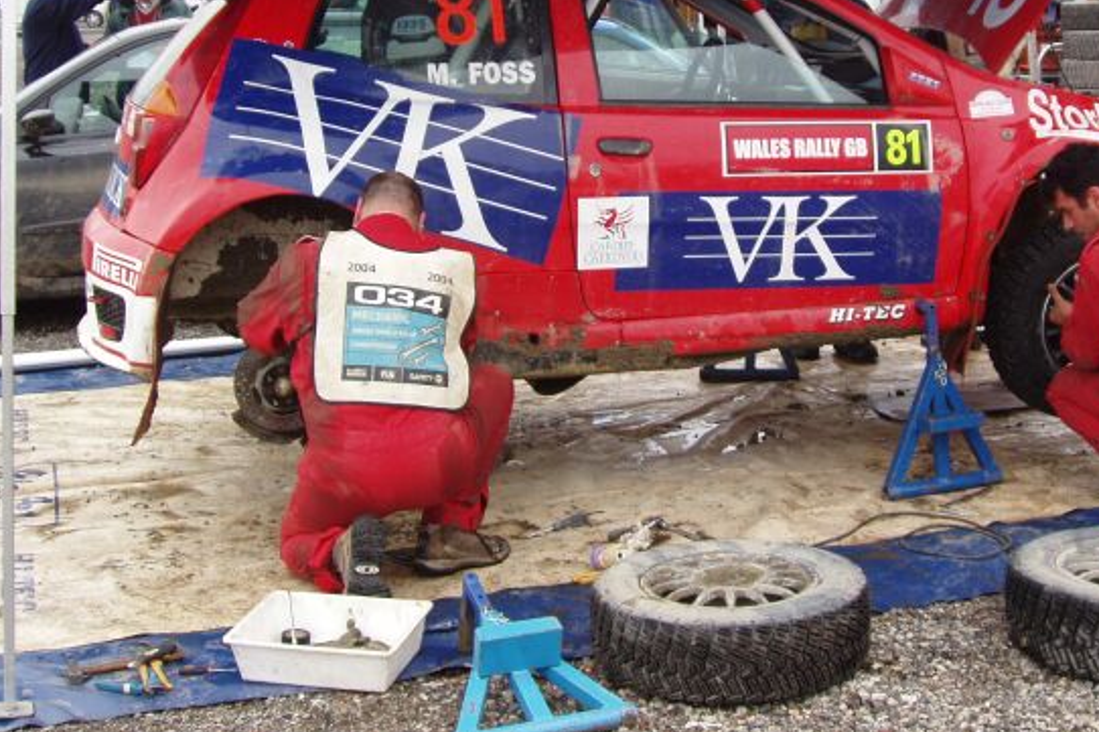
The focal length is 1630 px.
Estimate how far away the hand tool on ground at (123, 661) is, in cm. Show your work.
Endpoints: (64, 673), (181, 649)
True size ~ 30.4 cm
Size in the image = sqrt((181 - 64)**2 + (673 - 649)**2) = 119 px
Distance = focal length * true size / size in the image = 1630 * 30.4 / 119 = 416.4 cm
